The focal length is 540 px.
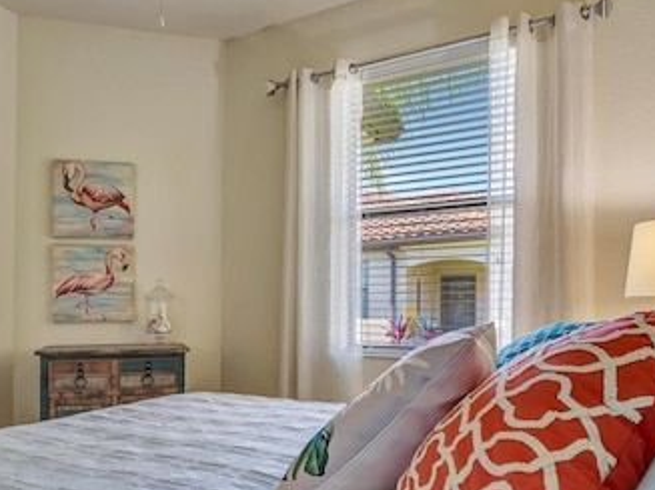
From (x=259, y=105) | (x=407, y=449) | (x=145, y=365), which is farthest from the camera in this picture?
(x=259, y=105)

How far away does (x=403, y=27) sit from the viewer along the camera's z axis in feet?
10.2

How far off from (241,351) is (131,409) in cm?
158

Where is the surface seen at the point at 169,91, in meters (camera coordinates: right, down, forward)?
(-1.03, -0.97, 3.51)

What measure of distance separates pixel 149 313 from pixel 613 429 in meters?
3.05

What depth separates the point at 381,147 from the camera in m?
3.15

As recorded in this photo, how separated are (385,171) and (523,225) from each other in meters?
0.82

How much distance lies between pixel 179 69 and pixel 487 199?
210 cm

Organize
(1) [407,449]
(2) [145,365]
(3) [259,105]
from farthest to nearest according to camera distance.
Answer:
(3) [259,105] → (2) [145,365] → (1) [407,449]

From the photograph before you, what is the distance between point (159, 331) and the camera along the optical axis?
3.18 metres

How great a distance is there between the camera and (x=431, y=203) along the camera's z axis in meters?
2.99

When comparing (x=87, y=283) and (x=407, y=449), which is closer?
(x=407, y=449)

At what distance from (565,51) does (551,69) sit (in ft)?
0.28

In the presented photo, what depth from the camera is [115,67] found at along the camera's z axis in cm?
341

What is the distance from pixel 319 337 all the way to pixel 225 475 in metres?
1.90

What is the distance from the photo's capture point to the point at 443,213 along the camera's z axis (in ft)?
9.71

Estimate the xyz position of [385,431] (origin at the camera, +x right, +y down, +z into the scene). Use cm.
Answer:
(9, 30, 86)

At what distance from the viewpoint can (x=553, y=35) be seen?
8.92 ft

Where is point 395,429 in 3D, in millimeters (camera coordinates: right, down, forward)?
(106, 297, 855)

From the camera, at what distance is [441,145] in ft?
9.86

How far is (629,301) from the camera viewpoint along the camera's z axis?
2516 mm

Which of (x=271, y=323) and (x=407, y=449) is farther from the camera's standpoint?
(x=271, y=323)
